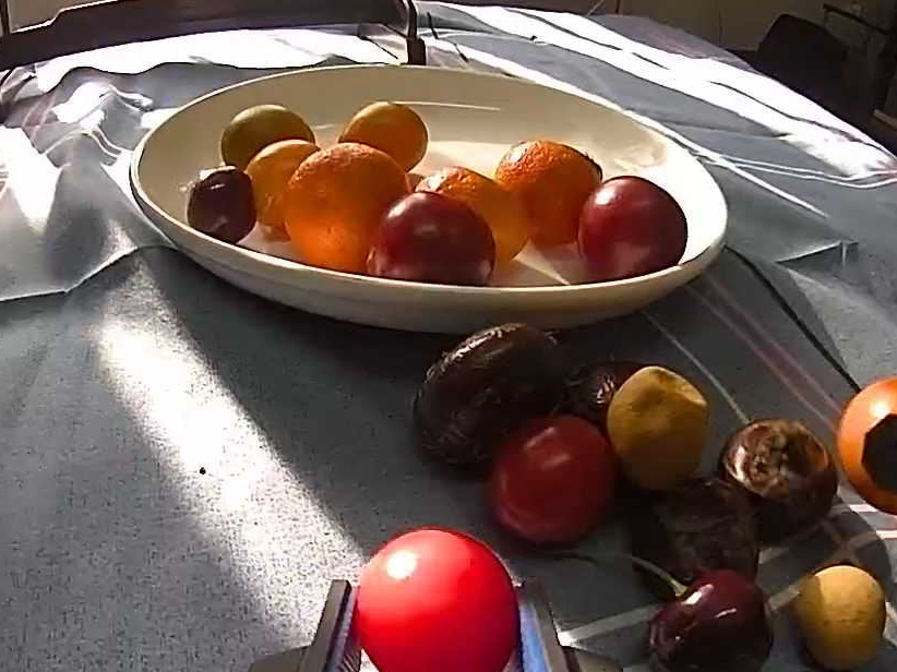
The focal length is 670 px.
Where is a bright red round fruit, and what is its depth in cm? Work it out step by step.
Location: (437, 615)
Edges: (355, 613), (518, 613)
Size in the image = 518 - 355 = 163 px
True size ≈ 2.8 cm
Distance = focal length * true size / size in the image = 670 * 2.8 / 163 = 11.5 cm
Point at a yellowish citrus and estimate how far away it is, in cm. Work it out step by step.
Location: (656, 426)
Edges: (641, 488), (670, 371)
Size in the image = sqrt((670 - 641)^2 + (488 - 371)^2) = 121 px
True size ≈ 2.9 cm
Distance = focal length * true size / size in the image = 670 * 2.9 / 121 = 16.1 cm
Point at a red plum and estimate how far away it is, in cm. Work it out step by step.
Location: (549, 479)
Edges: (517, 539), (590, 423)
Size in the image = sqrt((590 - 517)^2 + (539 - 423)^2) = 137 px
True size ≈ 3.3 cm
Distance = focal length * true size / size in the image = 670 * 3.3 / 137 = 16.1 cm
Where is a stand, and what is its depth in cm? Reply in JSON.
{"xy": [199, 10], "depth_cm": 45.1}
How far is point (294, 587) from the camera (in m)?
0.15
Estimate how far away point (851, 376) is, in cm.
23.5
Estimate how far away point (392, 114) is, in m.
0.28
